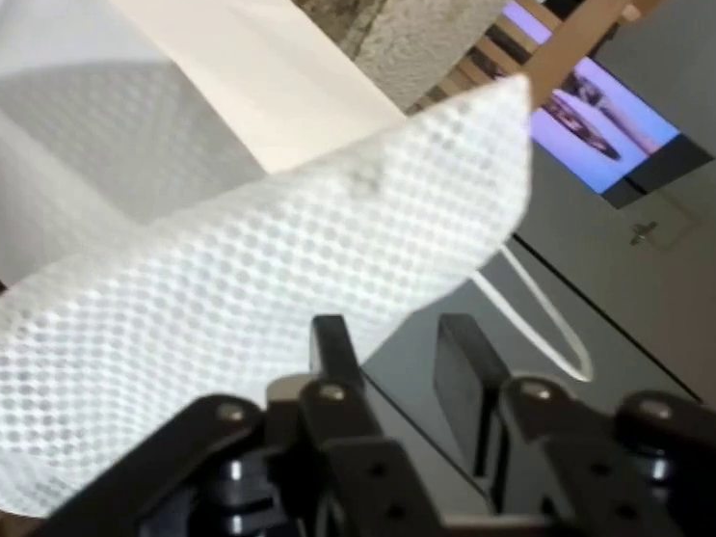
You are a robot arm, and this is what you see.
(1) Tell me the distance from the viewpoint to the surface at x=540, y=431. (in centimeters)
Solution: 12
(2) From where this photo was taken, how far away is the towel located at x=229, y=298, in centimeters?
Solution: 20
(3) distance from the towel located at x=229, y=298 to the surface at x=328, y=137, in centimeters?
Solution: 11
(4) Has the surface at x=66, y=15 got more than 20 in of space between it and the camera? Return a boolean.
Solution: False
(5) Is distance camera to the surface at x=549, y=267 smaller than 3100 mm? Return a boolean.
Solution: False
